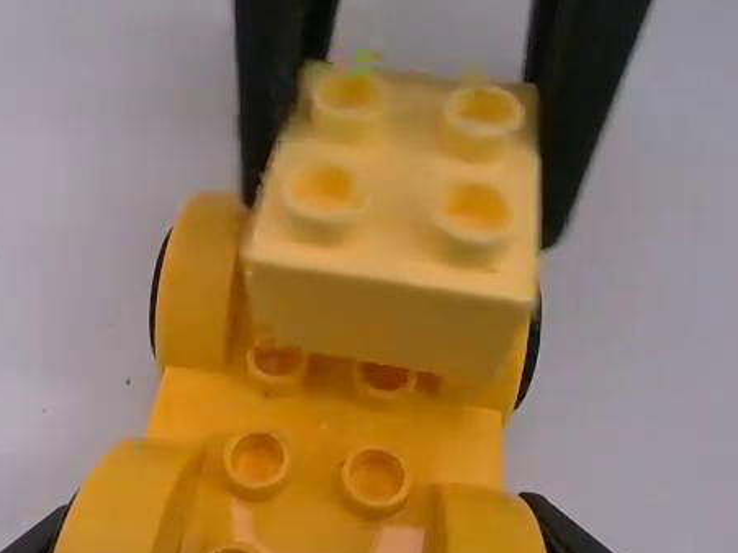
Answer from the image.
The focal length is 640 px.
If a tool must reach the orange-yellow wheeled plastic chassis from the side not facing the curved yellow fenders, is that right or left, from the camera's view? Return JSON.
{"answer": "right"}
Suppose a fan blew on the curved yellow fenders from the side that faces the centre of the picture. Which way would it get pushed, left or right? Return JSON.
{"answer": "left"}
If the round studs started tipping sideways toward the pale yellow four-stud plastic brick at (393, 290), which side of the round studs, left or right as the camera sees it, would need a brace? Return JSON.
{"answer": "right"}
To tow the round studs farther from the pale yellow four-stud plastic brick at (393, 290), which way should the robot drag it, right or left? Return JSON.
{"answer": "left"}
